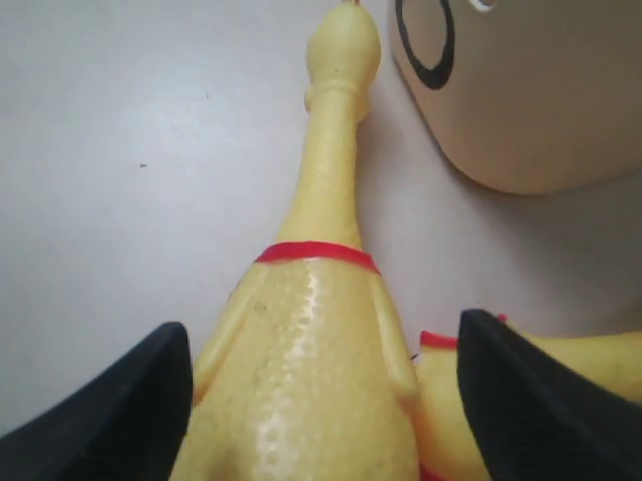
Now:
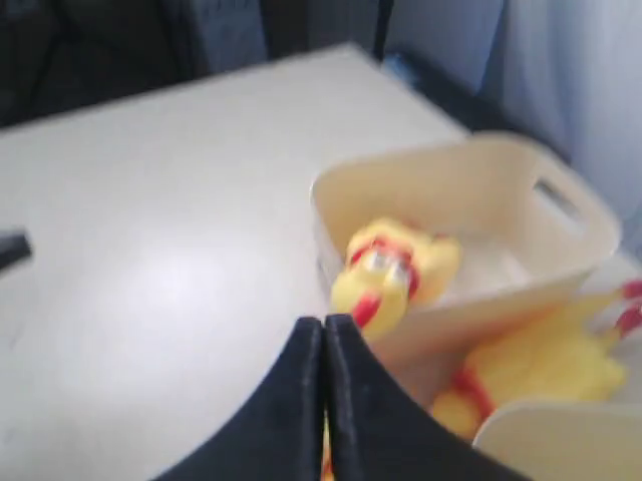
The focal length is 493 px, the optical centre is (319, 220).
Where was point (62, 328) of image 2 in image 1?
out of view
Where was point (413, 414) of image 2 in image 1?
on the gripper
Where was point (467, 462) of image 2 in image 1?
on the gripper
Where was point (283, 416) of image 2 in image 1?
on the gripper
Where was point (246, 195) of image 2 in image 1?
out of view
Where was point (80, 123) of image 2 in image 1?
out of view
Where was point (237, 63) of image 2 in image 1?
out of view
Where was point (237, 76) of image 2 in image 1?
out of view
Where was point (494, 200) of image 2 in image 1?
out of view
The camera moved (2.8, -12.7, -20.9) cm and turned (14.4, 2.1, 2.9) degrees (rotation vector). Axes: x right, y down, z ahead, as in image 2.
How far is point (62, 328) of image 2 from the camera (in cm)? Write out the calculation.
In image 1: out of view, so can't triangulate
Depth by eye ≈ 50.8 cm
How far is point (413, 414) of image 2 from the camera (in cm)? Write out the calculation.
In image 1: it moves with the camera, so can't triangulate
Depth by eye ≈ 7.5 cm
